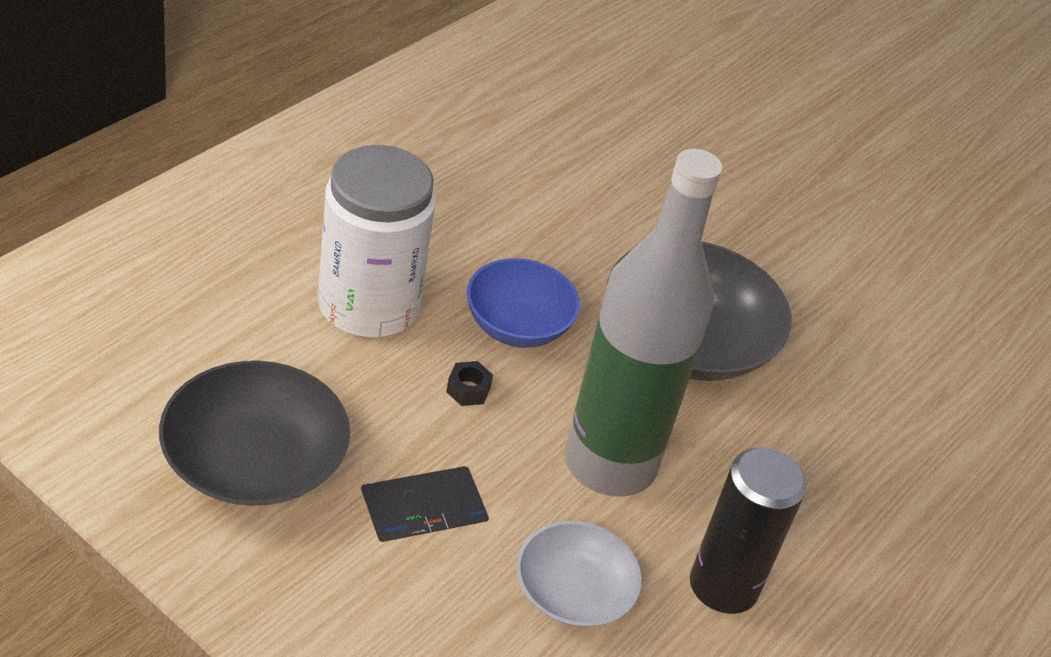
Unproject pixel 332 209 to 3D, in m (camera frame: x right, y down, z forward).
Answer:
(-0.149, -0.092, 1.161)

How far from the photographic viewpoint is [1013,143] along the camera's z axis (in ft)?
5.183

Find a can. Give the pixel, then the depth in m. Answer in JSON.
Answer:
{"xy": [747, 529], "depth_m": 1.027}

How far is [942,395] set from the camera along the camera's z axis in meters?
1.296

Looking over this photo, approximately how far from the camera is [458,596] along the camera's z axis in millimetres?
1075

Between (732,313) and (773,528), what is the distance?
12.87 inches

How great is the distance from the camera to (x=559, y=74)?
154.4 centimetres

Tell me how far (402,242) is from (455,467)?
17.9cm

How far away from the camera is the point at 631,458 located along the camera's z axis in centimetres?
113.0

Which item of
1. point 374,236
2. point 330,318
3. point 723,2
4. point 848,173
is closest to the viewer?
point 374,236

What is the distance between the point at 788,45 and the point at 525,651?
2.793 ft

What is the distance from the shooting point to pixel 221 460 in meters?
1.124

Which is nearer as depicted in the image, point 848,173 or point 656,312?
point 656,312

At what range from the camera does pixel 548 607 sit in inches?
42.21

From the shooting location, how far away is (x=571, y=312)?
1.263 meters

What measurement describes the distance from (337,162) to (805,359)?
43.8 cm

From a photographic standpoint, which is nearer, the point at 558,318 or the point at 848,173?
the point at 558,318

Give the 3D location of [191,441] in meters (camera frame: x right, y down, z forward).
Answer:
(-0.250, 0.085, 1.126)
